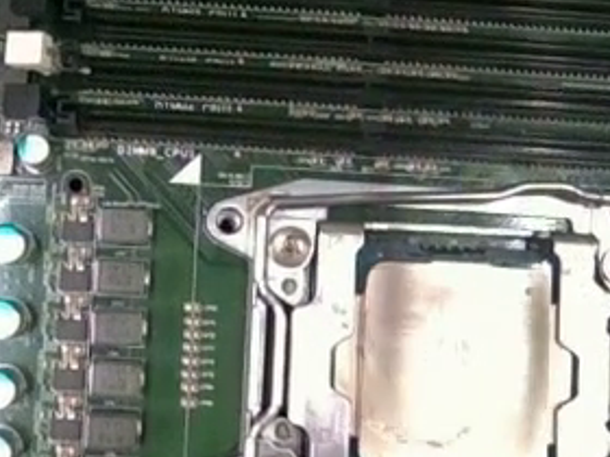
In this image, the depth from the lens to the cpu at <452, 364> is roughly 7.1 inches.
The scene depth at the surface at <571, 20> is 7.6 inches.
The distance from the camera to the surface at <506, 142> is 7.5 inches.
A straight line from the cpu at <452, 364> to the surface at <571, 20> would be 3.1 inches long.
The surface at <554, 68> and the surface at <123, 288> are 4.1 inches apart.
